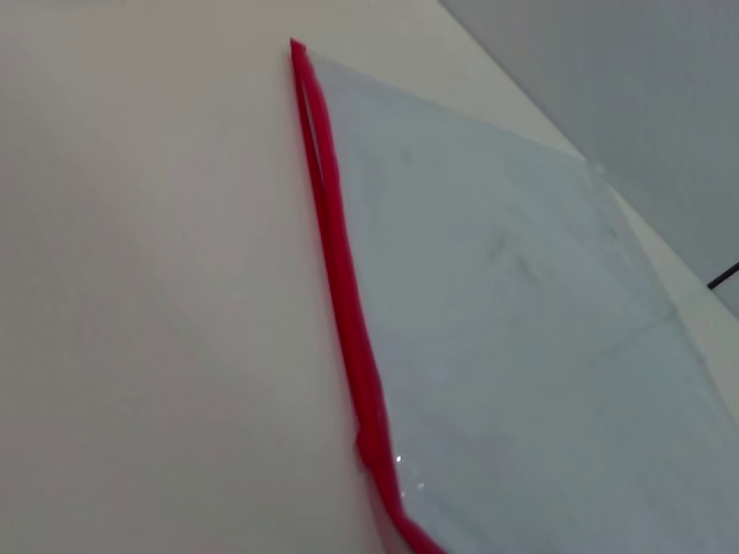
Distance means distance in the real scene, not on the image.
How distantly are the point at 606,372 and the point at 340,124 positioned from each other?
178 millimetres

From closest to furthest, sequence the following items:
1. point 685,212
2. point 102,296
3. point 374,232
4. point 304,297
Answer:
point 102,296
point 304,297
point 374,232
point 685,212

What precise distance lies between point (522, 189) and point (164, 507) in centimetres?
28.7

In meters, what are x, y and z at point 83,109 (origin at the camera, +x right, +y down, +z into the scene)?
(-0.109, -0.063, 0.261)

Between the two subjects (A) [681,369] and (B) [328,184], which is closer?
(B) [328,184]

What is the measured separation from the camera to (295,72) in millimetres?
355

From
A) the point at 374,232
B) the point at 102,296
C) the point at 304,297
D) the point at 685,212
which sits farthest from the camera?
the point at 685,212

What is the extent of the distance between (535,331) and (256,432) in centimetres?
15.7

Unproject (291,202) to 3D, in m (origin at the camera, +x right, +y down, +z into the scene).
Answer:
(-0.036, -0.032, 0.292)

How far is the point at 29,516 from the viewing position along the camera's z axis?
16.6 centimetres

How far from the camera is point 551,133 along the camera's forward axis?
48.9 centimetres

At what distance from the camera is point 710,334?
420 mm

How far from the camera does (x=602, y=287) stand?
38.5 centimetres

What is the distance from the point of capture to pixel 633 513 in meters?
0.278

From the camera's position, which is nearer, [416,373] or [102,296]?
[102,296]

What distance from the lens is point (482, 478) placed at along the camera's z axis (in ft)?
0.814

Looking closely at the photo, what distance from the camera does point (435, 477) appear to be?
0.779ft

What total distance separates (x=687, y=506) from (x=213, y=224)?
22.8cm

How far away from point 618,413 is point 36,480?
0.785 ft

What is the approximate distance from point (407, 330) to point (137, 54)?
0.534 ft

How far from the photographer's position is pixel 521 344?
1.020ft

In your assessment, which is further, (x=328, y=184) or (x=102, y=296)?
(x=328, y=184)

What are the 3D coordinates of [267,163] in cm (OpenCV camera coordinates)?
(-4.7, -5.0, 30.0)
